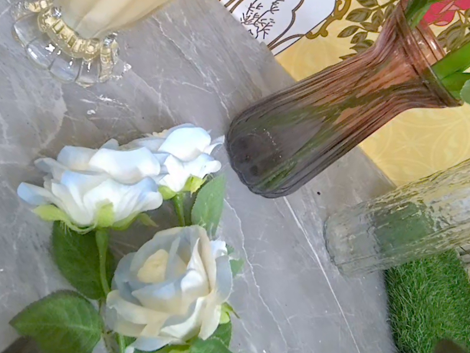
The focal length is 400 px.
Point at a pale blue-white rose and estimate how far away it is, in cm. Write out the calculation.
Pixel: (172, 283)
Edges: (105, 302), (232, 273)
Size in pixels = sqrt((232 - 105)^2 + (302 - 273)^2) = 130 px
Physical size: about 7.7 cm
Distance from the camera = focal length * physical size / size in pixels = 400 * 7.7 / 130 = 23.7 cm
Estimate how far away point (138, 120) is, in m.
0.368
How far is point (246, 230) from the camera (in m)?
0.407
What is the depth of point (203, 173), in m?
0.322
